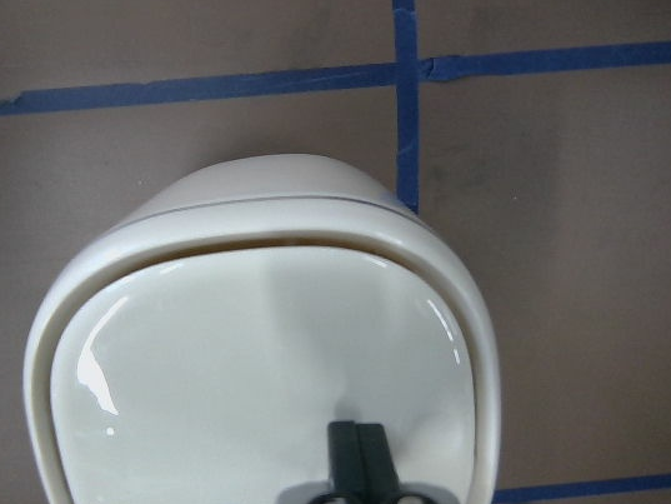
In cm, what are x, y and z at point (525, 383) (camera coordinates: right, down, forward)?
(10.3, 7.1, 31.7)

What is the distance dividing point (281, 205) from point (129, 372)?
0.193 ft

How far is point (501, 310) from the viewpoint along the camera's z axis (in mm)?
302

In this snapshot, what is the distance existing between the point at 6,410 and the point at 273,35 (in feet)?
0.775

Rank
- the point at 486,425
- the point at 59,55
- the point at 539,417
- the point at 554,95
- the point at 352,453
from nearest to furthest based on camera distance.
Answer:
1. the point at 352,453
2. the point at 486,425
3. the point at 59,55
4. the point at 554,95
5. the point at 539,417

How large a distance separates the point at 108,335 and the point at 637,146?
0.253m

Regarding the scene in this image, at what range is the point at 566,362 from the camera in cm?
31.4

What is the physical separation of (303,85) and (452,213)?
0.094 m

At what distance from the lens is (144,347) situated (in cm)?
14.7

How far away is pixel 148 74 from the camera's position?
253 millimetres

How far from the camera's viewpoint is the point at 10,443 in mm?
307

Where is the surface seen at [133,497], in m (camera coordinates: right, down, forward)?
(-0.057, 0.069, 0.161)

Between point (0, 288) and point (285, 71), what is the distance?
17.4 centimetres

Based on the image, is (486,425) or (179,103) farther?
(179,103)

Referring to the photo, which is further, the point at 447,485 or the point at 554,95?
the point at 554,95

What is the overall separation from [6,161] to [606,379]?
1.063 feet

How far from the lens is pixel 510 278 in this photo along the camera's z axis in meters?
0.297

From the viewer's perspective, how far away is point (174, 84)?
0.838 feet

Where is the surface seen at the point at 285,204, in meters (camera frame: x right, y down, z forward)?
(-0.013, -0.012, 0.144)

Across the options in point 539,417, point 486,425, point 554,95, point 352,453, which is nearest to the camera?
point 352,453

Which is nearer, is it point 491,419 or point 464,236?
point 491,419

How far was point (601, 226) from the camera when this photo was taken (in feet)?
0.956

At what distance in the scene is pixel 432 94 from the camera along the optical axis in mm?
265
